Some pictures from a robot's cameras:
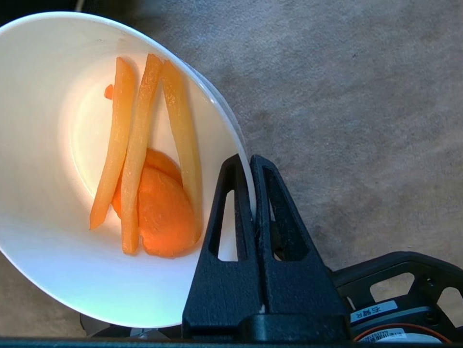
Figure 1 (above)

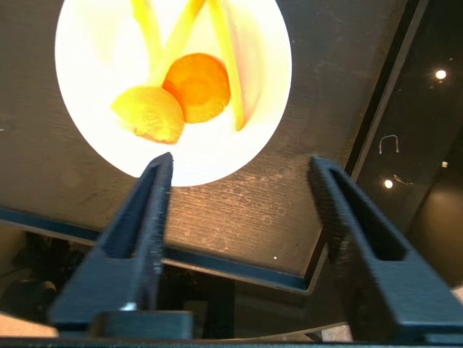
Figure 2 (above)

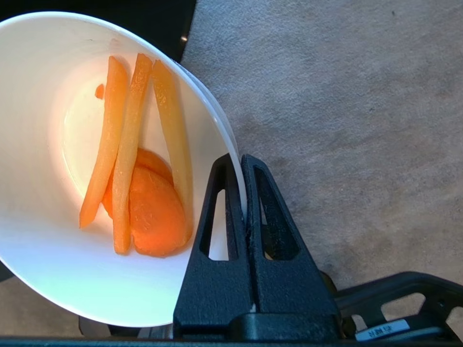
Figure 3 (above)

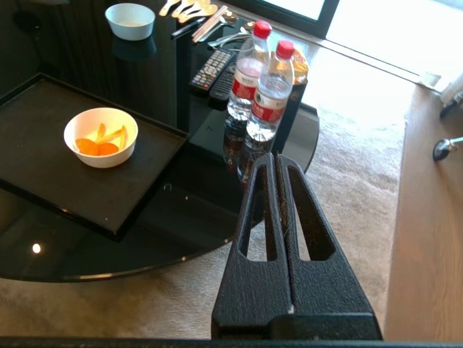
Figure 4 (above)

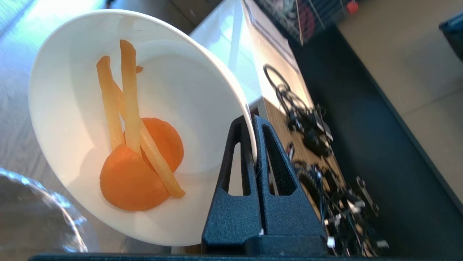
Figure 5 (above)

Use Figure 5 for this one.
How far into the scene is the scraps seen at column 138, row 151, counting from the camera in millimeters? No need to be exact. Around 147 mm.
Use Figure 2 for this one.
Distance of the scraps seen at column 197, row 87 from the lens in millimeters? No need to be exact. Around 195 mm.
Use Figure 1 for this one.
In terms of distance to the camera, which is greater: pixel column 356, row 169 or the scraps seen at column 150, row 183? Pixel column 356, row 169.
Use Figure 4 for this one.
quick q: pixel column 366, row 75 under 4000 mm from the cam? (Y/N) Y.
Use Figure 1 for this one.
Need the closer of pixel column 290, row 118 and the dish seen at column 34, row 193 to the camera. The dish seen at column 34, row 193.
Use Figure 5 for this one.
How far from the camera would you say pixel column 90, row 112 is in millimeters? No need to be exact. Around 142 mm.
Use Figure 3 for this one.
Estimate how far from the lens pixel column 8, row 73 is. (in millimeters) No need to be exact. Around 120 mm.
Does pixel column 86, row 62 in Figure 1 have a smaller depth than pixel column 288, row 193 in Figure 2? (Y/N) Y.
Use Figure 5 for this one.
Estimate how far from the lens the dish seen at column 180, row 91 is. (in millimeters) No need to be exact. Around 148 mm.
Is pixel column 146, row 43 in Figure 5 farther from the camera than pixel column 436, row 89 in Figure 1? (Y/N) N.
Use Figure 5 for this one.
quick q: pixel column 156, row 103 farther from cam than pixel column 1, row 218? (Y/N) N.
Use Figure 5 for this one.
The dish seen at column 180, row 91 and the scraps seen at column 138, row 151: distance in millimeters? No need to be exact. Around 47 mm.
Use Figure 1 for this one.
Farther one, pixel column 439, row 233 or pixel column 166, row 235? Pixel column 439, row 233.
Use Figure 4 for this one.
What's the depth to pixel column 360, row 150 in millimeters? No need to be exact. Around 1347 mm.
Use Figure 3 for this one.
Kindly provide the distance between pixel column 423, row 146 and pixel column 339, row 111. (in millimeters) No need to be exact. Around 205 mm.
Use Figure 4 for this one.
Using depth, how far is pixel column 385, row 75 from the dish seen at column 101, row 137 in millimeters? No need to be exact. Around 1705 mm.
